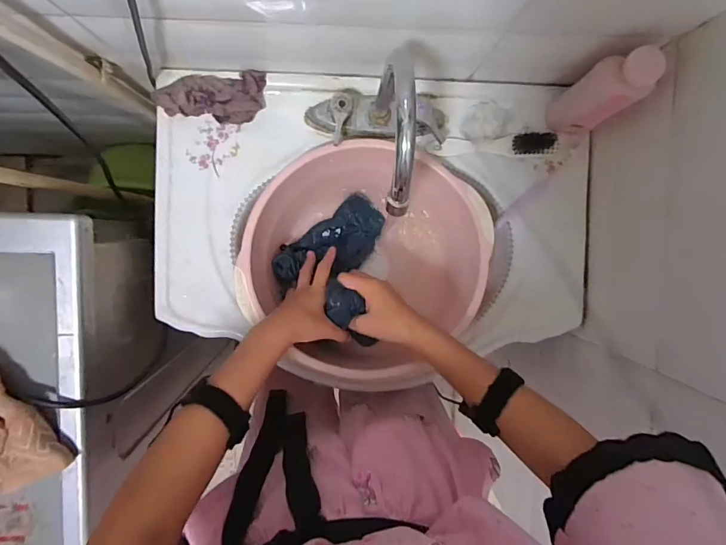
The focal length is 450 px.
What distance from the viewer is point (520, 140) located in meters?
0.643

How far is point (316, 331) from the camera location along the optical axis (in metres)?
0.536

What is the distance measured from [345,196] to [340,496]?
0.435 m

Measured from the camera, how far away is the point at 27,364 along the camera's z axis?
0.501 m

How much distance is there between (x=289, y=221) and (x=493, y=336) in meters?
0.353

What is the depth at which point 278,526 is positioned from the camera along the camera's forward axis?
441 mm

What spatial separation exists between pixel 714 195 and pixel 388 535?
0.452 m

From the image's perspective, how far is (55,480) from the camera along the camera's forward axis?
0.501 m

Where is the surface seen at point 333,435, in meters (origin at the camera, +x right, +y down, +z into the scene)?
(-0.037, 0.202, 0.554)

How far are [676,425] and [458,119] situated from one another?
463 mm

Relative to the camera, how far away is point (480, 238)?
23.37 inches

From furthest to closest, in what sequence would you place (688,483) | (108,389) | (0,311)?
(108,389) → (0,311) → (688,483)

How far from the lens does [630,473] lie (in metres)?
0.338

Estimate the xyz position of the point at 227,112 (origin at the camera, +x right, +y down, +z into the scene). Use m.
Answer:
(-0.181, -0.214, 0.597)

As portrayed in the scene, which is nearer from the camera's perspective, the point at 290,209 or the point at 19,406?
the point at 19,406

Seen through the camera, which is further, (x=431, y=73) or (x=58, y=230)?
(x=431, y=73)

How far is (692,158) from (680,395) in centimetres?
25.3

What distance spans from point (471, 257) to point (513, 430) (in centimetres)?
25.2

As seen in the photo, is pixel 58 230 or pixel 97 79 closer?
pixel 58 230

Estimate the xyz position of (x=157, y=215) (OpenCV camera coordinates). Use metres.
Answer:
(-0.285, -0.079, 0.618)

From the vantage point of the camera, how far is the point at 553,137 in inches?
25.02

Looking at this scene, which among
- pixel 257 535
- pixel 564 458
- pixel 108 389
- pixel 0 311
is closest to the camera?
pixel 564 458

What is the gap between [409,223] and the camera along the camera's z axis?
0.705 m
